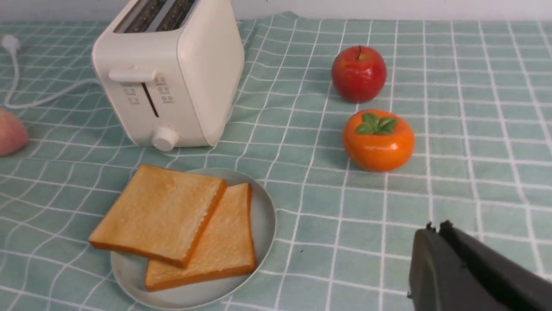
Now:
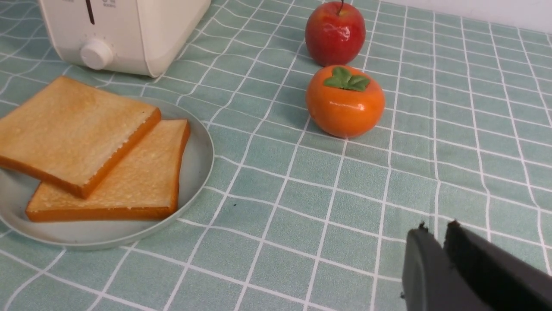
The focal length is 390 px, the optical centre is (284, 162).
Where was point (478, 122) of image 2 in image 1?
[509, 132]
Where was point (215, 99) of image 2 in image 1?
[265, 155]
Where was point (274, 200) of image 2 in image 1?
[333, 242]
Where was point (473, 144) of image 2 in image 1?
[507, 156]
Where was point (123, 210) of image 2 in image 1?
[216, 272]
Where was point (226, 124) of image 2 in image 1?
[279, 178]
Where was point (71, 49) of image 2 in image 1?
[144, 138]
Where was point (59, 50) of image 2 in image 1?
[134, 140]
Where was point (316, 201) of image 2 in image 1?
[369, 236]
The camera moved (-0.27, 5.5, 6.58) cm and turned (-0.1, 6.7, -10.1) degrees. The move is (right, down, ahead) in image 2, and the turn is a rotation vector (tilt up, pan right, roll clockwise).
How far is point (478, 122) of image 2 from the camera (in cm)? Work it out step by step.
Same point in image 1: (509, 132)
Lens distortion: small
With the camera's turn undone = (509, 132) rotated by (0.1, -6.7, 10.1) degrees = (454, 167)
Disparity in y = 167 − 122 = 45 px
Pixels from centre = 167 − 162 = 5 px
Depth = (focal length × move down − pixels from centre × move ahead) ÷ disparity = (390 × 5.5 − 5 × 6.58) ÷ 45 = (2145 − 32.9) ÷ 45 = 2112.1 ÷ 45 = 46.9 cm
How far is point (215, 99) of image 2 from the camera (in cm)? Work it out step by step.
Same point in image 1: (265, 155)
Lens distortion: small
With the camera's turn undone = (265, 155) rotated by (0.1, -6.7, 10.1) degrees = (221, 147)
Disparity in y = 147 − 99 = 48 px
Pixels from centre = 147 − 162 = -15 px
Depth = (focal length × move down − pixels from centre × move ahead) ÷ disparity = (390 × 5.5 − (-15) × 6.58) ÷ 48 = (2145 − (-98.7)) ÷ 48 = 2243.7 ÷ 48 = 46.7 cm
